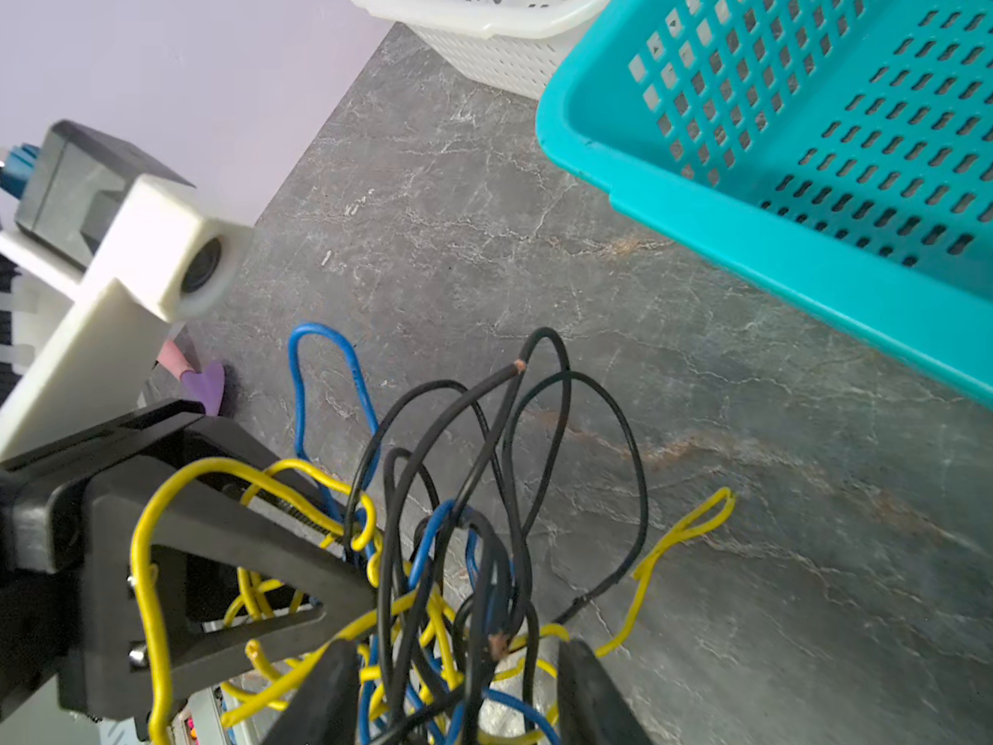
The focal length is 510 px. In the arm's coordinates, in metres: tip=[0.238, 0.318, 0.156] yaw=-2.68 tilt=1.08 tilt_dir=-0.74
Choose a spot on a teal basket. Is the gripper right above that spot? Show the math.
Teal basket: at (888, 125)
Where the gripper would land: (654, 671)
Gap right in the picture ~ 0.140 m
Gap up in the picture ~ 0.198 m
Picture right, in the arm's axes = (cos(yaw), sin(yaw)) = (cos(-2.68), sin(-2.68)) = (-0.895, -0.445)
Picture up, in the arm's axes = (-sin(yaw), cos(yaw)) = (0.445, -0.895)
Move = gap right * picture right + gap up * picture up = 0.140 * (-0.895, -0.445) + 0.198 * (0.445, -0.895) = (-0.037, -0.240) m
New position = tip + move = (0.238, 0.318) + (-0.037, -0.240) = (0.201, 0.078) m
Length of the move = sqrt((-0.037)**2 + (-0.240)**2) = 0.243 m
Lined up (within 0.02 m)? 0.243 >= 0.02, so no
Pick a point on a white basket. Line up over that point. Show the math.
White basket: at (503, 10)
Where the gripper would land: (654, 671)
Gap right in the picture ~ 0.006 m (measured in the arm's xy plane; from this camera angle, the point appears left of the landing spot)
Gap up in the picture ~ 0.257 m
Picture right, in the arm's axes = (cos(yaw), sin(yaw)) = (cos(-2.68), sin(-2.68)) = (-0.895, -0.445)
Picture up, in the arm's axes = (-sin(yaw), cos(yaw)) = (0.445, -0.895)
Move = gap right * picture right + gap up * picture up = 0.006 * (-0.895, -0.445) + 0.257 * (0.445, -0.895) = (0.109, -0.233) m
New position = tip + move = (0.238, 0.318) + (0.109, -0.233) = (0.347, 0.085) m
Length of the move = sqrt(0.109**2 + (-0.233)**2) = 0.257 m
Lined up already (within 0.02 m)? 0.257 >= 0.02, so no
